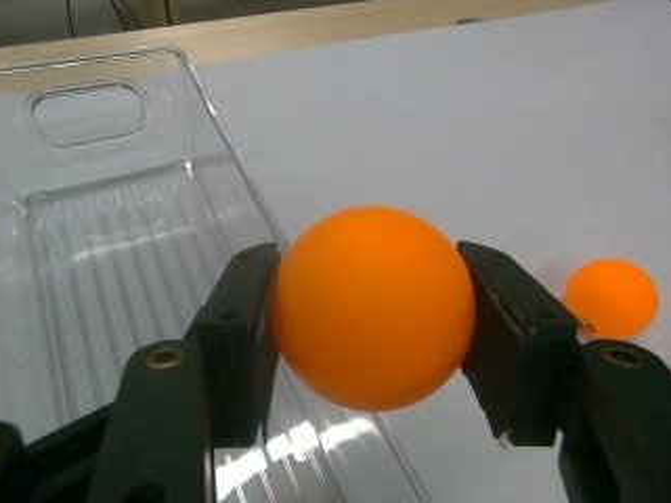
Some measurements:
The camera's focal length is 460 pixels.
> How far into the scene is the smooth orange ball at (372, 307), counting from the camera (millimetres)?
70 millimetres
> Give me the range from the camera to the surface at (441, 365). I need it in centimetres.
7.3 centimetres
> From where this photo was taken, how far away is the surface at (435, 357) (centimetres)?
7.2 centimetres
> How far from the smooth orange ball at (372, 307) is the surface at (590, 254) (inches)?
10.0 inches
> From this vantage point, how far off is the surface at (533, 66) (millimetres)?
406 millimetres
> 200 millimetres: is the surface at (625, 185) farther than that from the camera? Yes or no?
Yes
